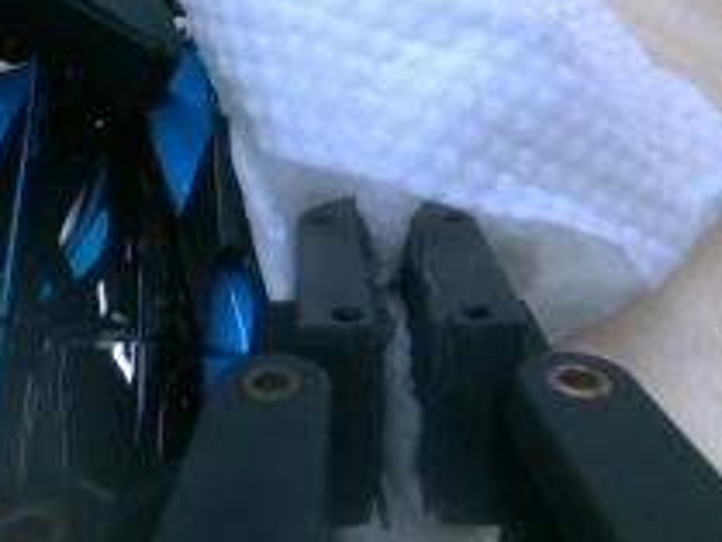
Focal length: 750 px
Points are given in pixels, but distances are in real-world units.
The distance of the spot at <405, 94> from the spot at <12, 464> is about 2.3 in.
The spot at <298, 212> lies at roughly 3.5 in from the camera.
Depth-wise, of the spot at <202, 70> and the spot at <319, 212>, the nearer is the spot at <319, 212>.
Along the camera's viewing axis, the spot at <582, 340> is 4.1 in out.
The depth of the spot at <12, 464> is 3.1 in.
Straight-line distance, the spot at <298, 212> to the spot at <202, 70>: 1.3 in.
